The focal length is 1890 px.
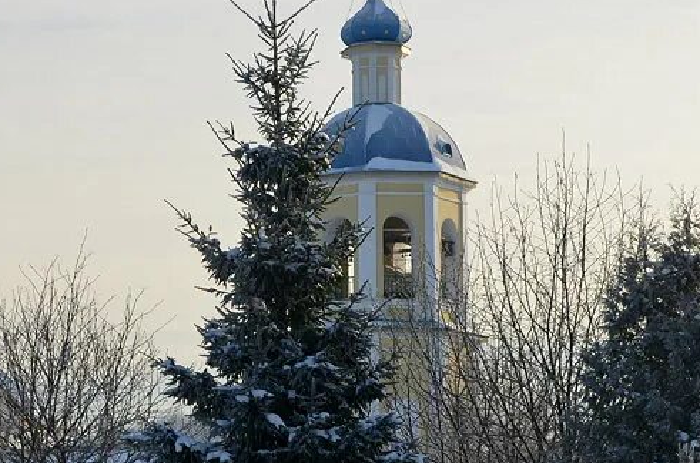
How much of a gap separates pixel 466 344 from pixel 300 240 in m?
10.2

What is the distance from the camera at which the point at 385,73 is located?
136ft

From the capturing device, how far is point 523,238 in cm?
2705

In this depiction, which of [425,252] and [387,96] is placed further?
[387,96]

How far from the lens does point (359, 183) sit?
129 ft

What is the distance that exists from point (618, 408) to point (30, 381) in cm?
742

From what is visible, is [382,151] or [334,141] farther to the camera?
[382,151]

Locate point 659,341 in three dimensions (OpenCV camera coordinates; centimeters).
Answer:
(326, 117, 2039)

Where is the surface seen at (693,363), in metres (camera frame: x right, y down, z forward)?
(3.57, 1.39, 20.14)

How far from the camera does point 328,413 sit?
16.6m

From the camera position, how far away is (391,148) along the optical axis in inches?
1568

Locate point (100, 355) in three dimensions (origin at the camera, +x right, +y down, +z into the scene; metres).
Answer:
(-3.31, 1.64, 24.91)

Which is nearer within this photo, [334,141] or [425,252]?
[334,141]

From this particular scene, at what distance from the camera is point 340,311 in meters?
17.1

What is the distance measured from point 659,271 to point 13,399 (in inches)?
317

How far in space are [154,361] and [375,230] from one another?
22396 millimetres

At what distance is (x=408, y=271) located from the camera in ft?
126

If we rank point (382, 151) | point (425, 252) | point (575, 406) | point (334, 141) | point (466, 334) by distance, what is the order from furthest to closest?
1. point (382, 151)
2. point (425, 252)
3. point (466, 334)
4. point (575, 406)
5. point (334, 141)

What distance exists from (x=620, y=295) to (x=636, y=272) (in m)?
0.30

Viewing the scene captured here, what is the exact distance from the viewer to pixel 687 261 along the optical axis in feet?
68.4

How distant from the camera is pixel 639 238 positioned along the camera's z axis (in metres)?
23.8

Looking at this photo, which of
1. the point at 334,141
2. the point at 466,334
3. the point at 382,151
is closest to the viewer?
the point at 334,141

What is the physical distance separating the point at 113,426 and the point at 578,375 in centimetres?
595
